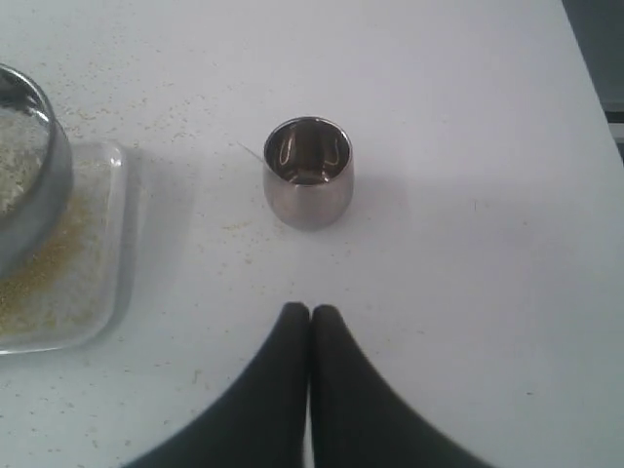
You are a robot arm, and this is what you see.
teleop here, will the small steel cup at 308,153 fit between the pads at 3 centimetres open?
No.
